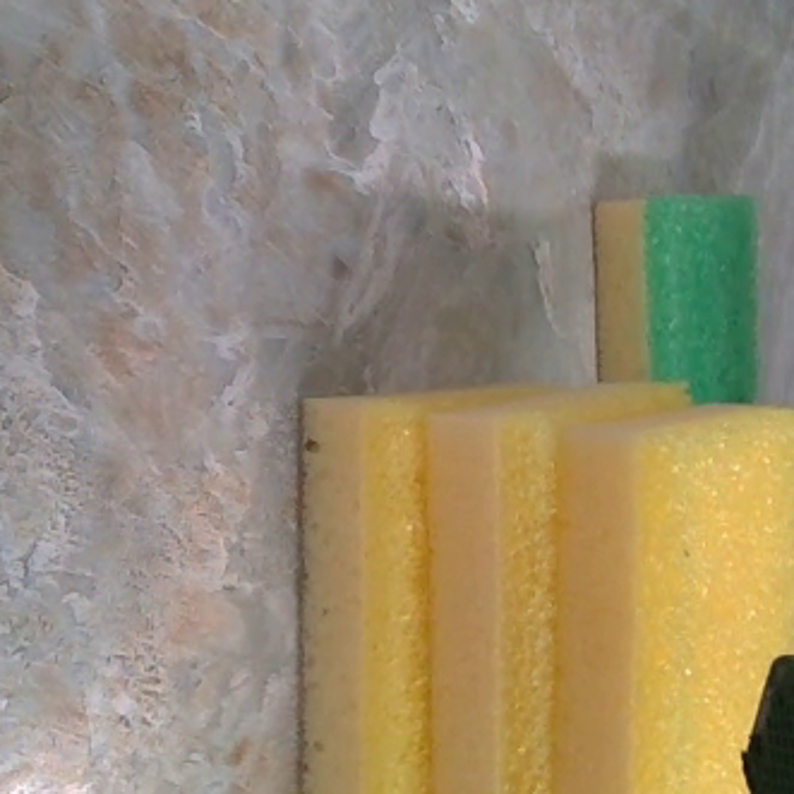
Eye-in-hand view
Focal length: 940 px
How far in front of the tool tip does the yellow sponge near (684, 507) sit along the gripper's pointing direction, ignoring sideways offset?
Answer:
56 mm.
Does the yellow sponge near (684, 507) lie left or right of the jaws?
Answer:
Right.
